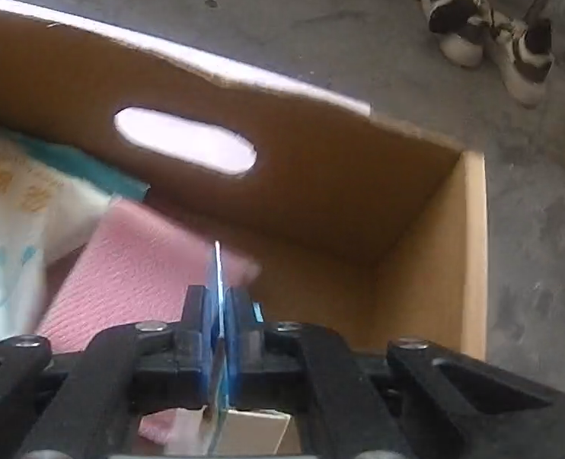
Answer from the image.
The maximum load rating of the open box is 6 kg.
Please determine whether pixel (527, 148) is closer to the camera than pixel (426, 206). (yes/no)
no

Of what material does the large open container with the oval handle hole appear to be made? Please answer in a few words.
Brown corrugated cardboard

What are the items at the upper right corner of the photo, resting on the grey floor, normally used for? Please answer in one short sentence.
They are shoes, which are normally worn to cover and protect the feet.

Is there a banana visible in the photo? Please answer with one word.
No

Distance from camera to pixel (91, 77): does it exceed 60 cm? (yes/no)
no

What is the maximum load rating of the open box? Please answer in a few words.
6 kg

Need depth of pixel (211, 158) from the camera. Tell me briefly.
Maybe 32.6 cm.

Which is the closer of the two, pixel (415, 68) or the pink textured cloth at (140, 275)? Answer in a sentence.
I'd say the pink textured cloth at (140, 275).

